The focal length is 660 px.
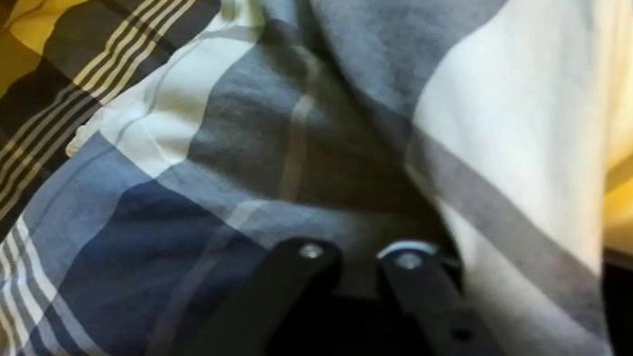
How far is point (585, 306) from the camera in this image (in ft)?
0.373

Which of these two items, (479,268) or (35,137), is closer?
(479,268)

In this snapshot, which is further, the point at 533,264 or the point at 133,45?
the point at 133,45

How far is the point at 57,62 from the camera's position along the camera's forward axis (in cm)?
62.8

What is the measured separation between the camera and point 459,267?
0.408ft

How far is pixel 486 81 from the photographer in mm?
131

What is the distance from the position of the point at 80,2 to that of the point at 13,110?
0.388ft

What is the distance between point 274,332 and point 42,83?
583 mm

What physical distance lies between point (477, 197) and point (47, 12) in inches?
24.79

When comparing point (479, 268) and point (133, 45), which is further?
point (133, 45)

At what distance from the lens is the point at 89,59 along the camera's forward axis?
24.31 inches

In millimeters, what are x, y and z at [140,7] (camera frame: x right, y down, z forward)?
(-159, -156, 617)

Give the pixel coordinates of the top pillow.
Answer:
(369, 18)

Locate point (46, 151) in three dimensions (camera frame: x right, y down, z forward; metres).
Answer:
(-0.233, -0.024, 0.599)

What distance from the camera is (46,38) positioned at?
2.111 feet

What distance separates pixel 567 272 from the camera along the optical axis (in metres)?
0.115

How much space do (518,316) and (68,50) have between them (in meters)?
0.591

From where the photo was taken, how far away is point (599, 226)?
117 millimetres
